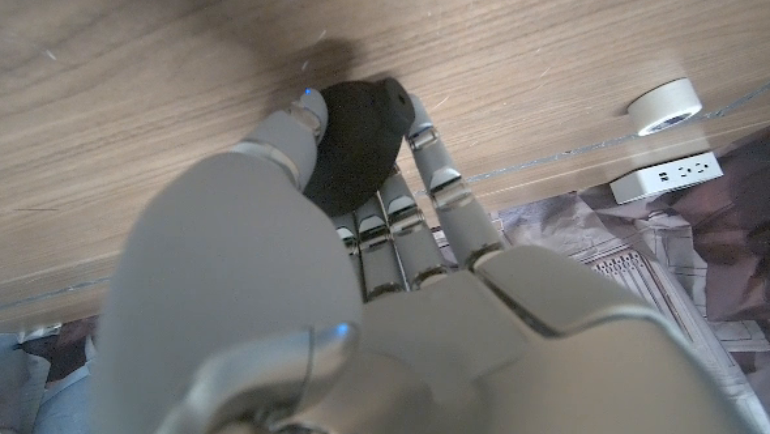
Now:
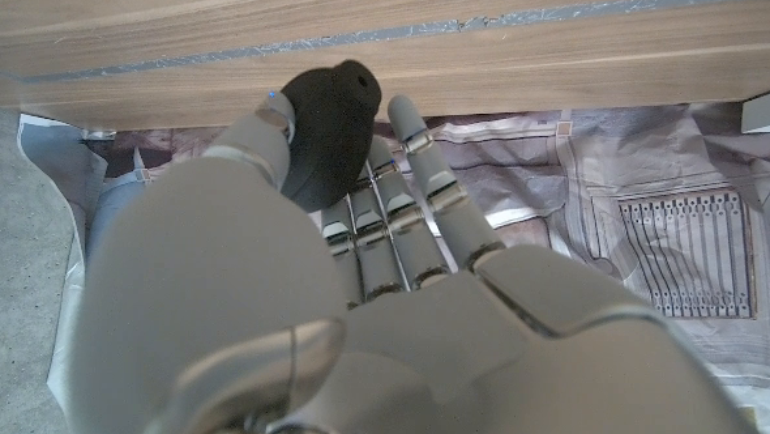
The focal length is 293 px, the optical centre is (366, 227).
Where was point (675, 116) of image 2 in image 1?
[571, 201]
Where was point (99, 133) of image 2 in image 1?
[40, 331]
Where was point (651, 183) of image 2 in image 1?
[576, 254]
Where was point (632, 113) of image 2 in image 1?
[541, 202]
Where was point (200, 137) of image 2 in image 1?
hidden
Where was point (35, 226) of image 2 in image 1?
out of view
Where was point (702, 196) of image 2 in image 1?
[615, 258]
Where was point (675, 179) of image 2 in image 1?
[591, 248]
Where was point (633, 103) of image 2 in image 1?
[540, 199]
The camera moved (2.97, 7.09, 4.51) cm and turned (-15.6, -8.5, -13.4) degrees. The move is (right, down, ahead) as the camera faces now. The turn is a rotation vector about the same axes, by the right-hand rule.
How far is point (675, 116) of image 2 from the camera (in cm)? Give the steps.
Same point in image 1: (571, 201)
Lens distortion: small, but non-square pixels can throw off triangulation
Depth: about 46.8 cm
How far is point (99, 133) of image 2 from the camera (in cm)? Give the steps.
Same point in image 1: (40, 331)
Lens distortion: small, but non-square pixels can throw off triangulation
Depth: about 74.7 cm
